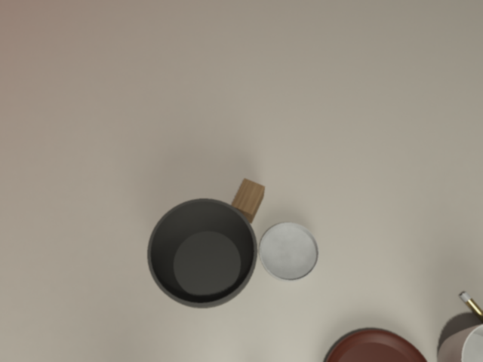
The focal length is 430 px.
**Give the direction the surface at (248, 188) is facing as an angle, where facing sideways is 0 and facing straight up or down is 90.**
90 deg

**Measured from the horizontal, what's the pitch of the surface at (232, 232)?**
69 deg

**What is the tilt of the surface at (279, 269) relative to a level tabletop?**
0 deg

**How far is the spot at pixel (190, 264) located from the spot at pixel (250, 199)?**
119 mm

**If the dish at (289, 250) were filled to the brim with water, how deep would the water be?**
13 mm

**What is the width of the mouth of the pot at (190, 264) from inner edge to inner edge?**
123 mm

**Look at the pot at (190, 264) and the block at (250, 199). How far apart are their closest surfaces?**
14 mm

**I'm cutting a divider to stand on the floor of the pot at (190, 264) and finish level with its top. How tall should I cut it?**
75 mm

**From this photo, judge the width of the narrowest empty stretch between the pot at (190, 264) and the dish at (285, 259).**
15 mm

